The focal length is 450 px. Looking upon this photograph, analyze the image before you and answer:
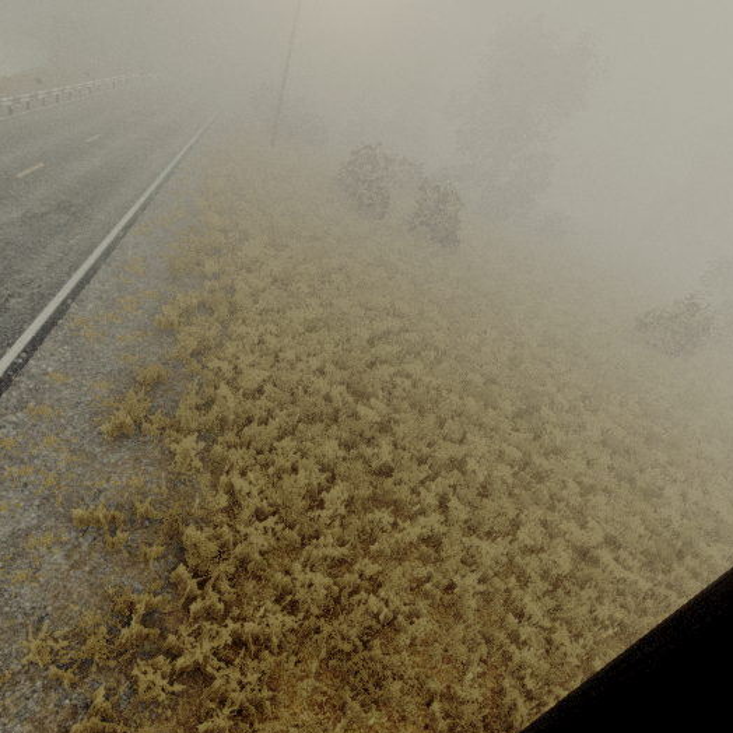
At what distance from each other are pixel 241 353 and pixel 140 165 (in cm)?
1554

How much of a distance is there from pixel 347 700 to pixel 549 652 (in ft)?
11.8

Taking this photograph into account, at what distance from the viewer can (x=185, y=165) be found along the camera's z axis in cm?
2449

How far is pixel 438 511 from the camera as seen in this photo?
8.53 m

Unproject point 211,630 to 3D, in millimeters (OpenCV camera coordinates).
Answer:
(-1904, 3259, 5346)

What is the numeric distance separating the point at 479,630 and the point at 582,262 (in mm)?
33208

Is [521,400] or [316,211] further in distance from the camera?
[316,211]

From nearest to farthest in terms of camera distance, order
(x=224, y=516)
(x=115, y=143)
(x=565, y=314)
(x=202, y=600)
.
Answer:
(x=202, y=600) → (x=224, y=516) → (x=565, y=314) → (x=115, y=143)

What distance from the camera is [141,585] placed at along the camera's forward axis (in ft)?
19.4

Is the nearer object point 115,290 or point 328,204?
point 115,290

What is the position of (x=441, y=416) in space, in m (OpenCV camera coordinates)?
(1.94, 1.32, 11.53)

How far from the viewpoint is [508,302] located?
20851 mm

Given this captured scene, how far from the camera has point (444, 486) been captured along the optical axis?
9140 mm

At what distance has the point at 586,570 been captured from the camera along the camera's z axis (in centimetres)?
792

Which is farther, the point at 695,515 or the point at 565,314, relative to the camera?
the point at 565,314

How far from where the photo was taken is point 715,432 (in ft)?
50.2

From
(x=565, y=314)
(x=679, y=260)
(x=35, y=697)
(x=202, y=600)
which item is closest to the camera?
(x=35, y=697)

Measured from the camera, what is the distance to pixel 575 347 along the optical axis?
1847 centimetres

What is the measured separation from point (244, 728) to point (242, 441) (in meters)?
4.73

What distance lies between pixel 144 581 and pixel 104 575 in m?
0.52
